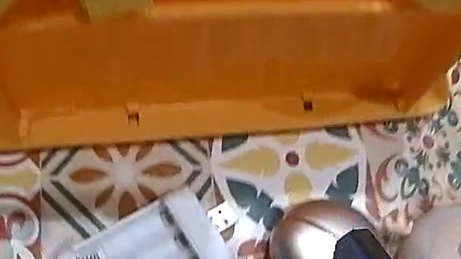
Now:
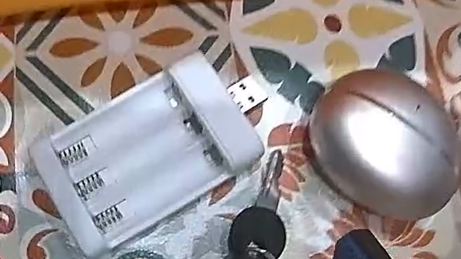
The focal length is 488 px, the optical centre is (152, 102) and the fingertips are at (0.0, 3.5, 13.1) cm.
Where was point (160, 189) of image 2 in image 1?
out of view
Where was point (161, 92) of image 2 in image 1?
[157, 216]
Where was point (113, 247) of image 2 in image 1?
out of view
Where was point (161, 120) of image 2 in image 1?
[158, 238]
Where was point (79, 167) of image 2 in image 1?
out of view
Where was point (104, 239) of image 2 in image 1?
out of view
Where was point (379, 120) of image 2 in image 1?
[322, 239]
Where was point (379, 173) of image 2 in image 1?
out of view
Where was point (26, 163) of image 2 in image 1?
out of view
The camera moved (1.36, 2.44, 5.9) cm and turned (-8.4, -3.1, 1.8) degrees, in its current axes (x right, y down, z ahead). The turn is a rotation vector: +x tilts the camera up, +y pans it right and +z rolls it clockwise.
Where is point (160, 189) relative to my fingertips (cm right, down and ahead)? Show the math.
Match in image 1: out of view, so can't triangulate
Estimated depth ≈ 17.6 cm
Right of the camera = (x - centre x) * depth / focal length = (160 - 152) * 17.6 / 488 = 0.3 cm
Down from the camera = (y - centre y) * depth / focal length = (189 - 102) * 17.6 / 488 = 3.1 cm
From the fingertips = (right, down, depth) - fingertips = (0.3, 3.1, 17.6) - (0.0, 3.5, 13.1) = (0.3, -0.4, 4.5) cm
Between the fingers? no
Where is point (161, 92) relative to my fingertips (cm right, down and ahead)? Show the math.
Match in image 1: (157, 216)
Lens distortion: small
With the camera's turn undone = (157, 216) rotated by (8.4, 3.1, -1.8) degrees = (185, 142)
Parallax in y = 142 - 92 = 50 px
Pixels from centre = 142 - 102 = 40 px
Depth = (focal length * move down - pixels from centre * move ahead) / parallax = (488 * 2.44 - 40 * 5.9) / 50 = (1190.72 - 236) / 50 = 954.72 / 50 = 19.1 cm
Right of the camera = (x - centre x) * depth / focal length = (161 - 152) * 19.1 / 488 = 0.4 cm
Down from the camera = (y - centre y) * depth / focal length = (92 - 102) * 19.1 / 488 = -0.4 cm
From the fingertips = (right, down, depth) - fingertips = (0.4, -0.4, 19.1) - (0.0, 3.5, 13.1) = (0.4, -3.9, 6.0) cm
Between the fingers? no
